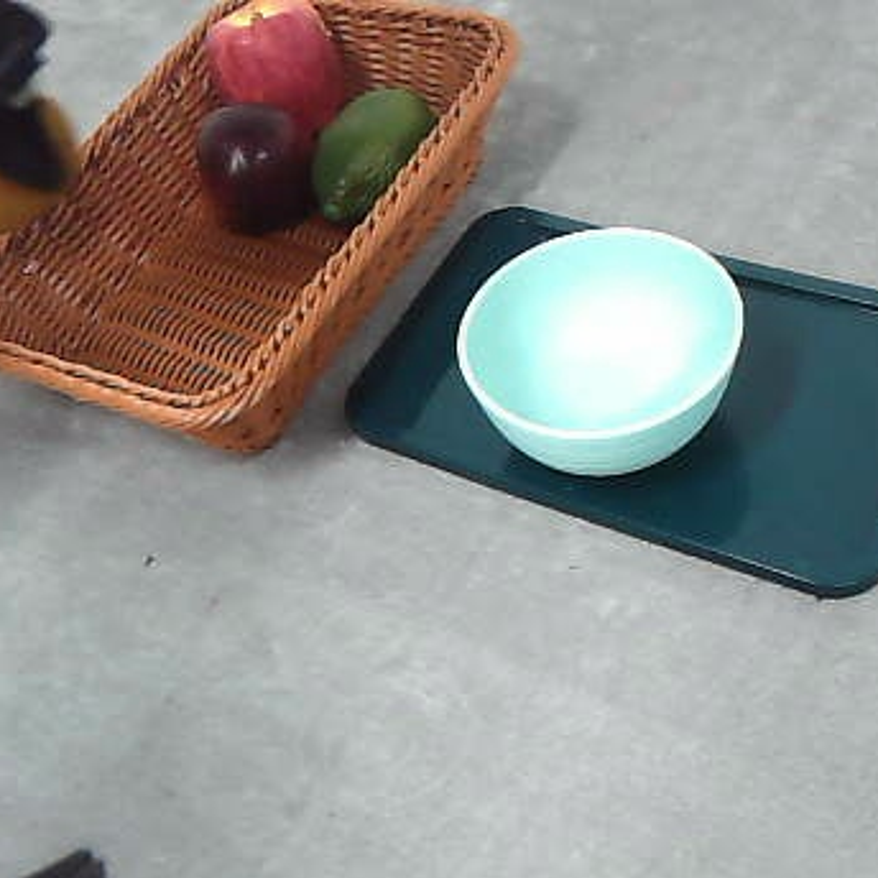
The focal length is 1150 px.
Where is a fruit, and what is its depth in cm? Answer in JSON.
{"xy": [381, 128], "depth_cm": 57.5}
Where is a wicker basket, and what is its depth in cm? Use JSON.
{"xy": [126, 305], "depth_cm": 61.2}
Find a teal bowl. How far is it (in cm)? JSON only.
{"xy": [601, 338], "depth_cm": 53.0}
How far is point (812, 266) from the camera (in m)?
0.563
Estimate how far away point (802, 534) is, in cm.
47.9
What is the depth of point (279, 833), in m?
0.448
